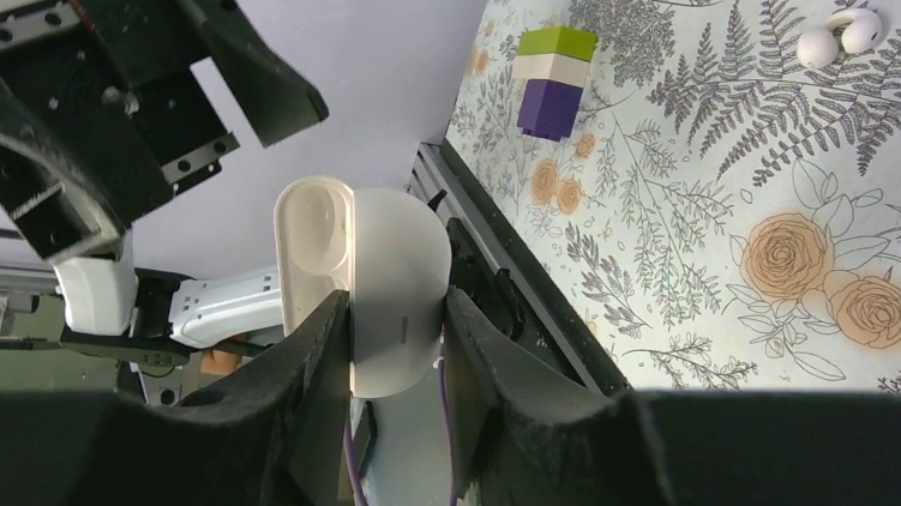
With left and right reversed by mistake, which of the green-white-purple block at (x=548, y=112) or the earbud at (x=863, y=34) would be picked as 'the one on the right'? the green-white-purple block
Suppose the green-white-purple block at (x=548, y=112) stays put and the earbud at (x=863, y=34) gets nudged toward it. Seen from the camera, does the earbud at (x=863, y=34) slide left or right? left
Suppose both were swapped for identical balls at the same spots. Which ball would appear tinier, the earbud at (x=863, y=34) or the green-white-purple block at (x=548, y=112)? the green-white-purple block
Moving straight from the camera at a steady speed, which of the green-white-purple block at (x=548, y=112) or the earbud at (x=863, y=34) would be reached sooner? the earbud
